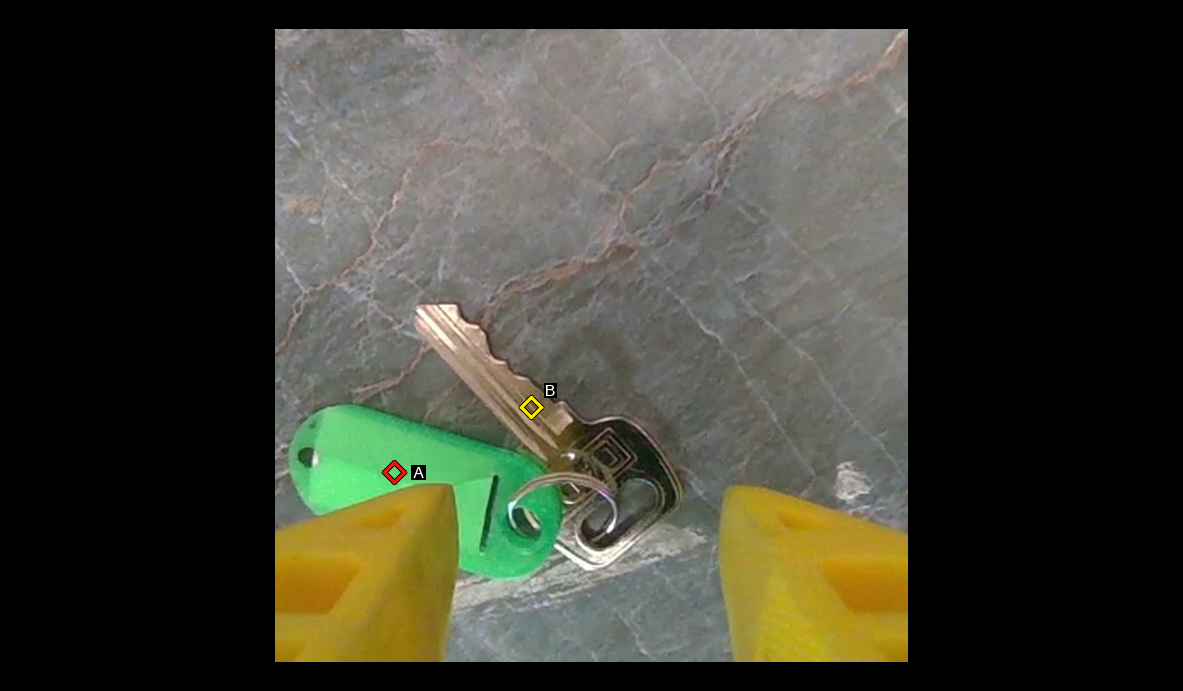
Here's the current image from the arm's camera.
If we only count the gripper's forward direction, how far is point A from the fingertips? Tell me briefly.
Point A: 1.4cm.
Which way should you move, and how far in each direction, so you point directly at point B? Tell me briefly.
1.0cm left and 0.4cm up, then it's aligned.
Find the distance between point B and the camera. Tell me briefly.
Approximately 10.9cm.
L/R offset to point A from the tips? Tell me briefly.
3.2cm left, approximately.
